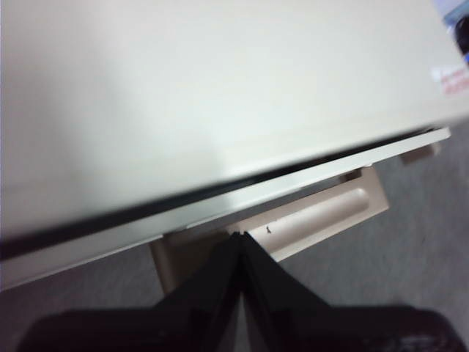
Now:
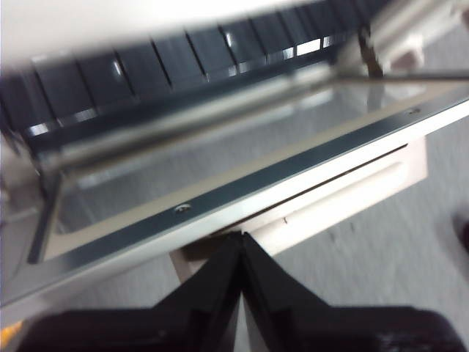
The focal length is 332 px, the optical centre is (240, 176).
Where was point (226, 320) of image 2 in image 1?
on the gripper
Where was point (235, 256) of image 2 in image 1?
on the gripper
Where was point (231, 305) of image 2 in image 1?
on the gripper
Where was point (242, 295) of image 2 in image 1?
on the gripper
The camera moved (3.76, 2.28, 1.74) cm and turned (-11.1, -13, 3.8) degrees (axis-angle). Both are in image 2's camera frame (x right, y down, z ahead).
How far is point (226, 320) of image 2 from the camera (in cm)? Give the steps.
Same point in image 1: it moves with the camera, so can't triangulate
Depth by eye ≈ 9.2 cm
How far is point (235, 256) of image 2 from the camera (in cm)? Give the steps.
Same point in image 1: it moves with the camera, so can't triangulate
Depth by eye ≈ 10.9 cm
